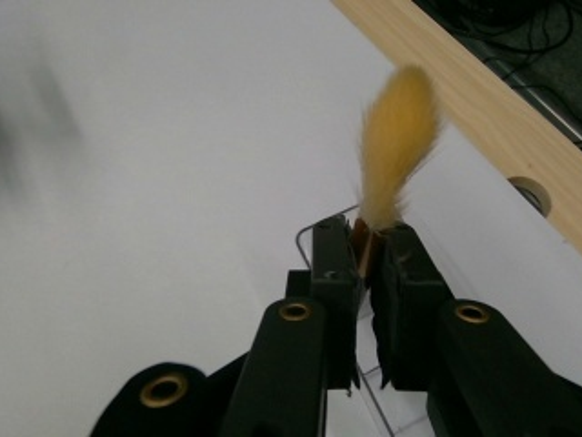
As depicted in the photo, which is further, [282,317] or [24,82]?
[24,82]

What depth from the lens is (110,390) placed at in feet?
1.01

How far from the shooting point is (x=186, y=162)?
1.281 ft

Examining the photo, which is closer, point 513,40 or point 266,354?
point 266,354

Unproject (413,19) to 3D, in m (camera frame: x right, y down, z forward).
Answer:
(0.152, -0.245, 0.474)

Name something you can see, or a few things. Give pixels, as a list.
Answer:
- makeup brush [397, 144]

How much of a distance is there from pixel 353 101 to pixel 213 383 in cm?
37.3

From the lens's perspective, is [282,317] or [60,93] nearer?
[282,317]

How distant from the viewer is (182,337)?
0.32 meters

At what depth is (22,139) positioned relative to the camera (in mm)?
430

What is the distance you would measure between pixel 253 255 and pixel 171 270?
71 mm

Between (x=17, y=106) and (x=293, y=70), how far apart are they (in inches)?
11.99

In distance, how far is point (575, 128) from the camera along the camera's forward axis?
1114 mm

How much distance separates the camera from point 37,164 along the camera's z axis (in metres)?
0.41

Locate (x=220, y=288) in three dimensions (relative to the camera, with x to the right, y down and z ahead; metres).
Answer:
(-0.057, 0.058, 0.331)

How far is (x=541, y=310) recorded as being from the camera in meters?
0.29

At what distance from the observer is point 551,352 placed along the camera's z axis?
27.8cm

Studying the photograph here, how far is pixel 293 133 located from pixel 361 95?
3.20 inches
